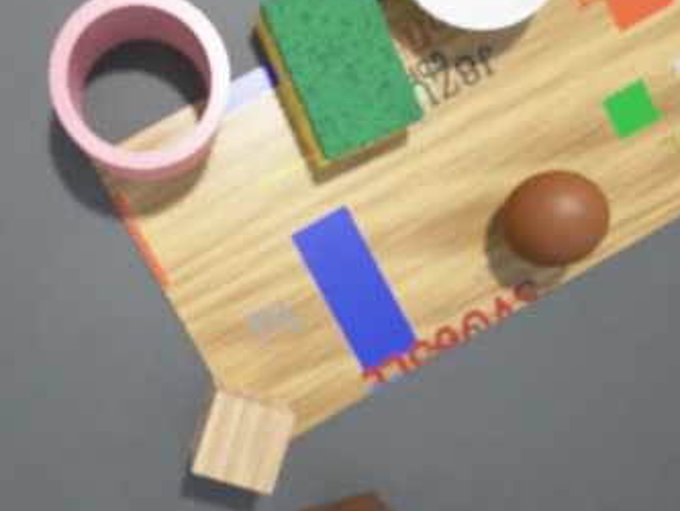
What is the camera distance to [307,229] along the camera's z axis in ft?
1.27

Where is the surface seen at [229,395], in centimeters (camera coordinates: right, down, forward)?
(-6.1, 7.7, 33.0)

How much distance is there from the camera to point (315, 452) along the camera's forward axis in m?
0.39

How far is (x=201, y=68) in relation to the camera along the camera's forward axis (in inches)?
14.39

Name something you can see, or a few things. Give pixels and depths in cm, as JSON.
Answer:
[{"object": "ball", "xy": [554, 219], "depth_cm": 36.7}, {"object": "sponge", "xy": [337, 62], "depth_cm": 36.6}, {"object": "block", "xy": [241, 436], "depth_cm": 32.8}]

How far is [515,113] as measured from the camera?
42.2cm

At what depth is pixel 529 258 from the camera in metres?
0.39

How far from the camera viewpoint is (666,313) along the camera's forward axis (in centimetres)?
44.8

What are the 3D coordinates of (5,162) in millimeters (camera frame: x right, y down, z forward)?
(-198, -55, 344)

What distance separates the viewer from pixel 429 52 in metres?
0.41

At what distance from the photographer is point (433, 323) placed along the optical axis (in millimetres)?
406
